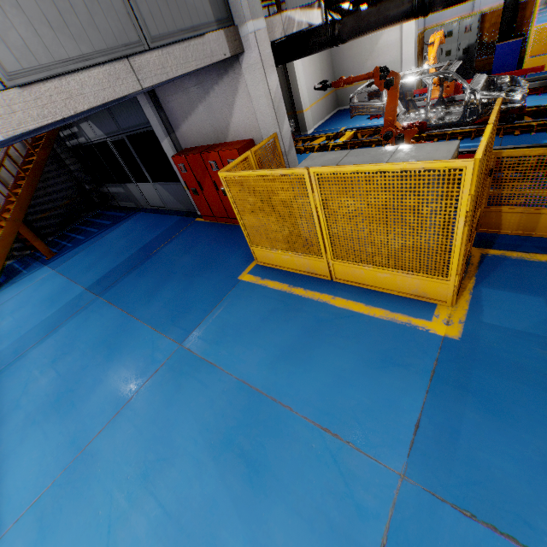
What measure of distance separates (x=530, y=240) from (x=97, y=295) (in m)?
9.85

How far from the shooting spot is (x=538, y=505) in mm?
2439

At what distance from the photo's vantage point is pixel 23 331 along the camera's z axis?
24.1 ft

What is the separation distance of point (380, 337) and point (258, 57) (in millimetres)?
5670

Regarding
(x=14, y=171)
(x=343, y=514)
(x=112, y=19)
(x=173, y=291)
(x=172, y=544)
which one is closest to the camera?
(x=343, y=514)

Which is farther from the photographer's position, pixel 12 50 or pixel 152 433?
pixel 152 433

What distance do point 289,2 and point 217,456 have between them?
19365mm

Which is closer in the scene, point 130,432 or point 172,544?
point 172,544

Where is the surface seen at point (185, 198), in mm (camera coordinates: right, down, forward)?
(-3214, -2717, 9938)

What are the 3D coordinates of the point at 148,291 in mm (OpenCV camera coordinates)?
(-3219, 450, 7031)

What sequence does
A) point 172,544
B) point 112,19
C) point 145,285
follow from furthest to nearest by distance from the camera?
point 145,285, point 112,19, point 172,544

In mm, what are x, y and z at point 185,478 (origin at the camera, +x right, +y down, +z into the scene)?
(-1118, 2587, 3457)

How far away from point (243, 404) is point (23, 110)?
4562 millimetres

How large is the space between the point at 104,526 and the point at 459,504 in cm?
397

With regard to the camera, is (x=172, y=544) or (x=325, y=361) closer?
(x=172, y=544)

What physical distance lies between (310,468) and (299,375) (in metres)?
1.16

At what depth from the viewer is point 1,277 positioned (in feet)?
36.3

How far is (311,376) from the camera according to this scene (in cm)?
398

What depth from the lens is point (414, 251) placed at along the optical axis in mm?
3926

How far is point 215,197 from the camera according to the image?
8.09m

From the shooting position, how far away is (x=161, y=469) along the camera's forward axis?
11.9 feet

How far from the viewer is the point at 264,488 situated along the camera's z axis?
3.13m

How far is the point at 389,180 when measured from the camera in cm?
355
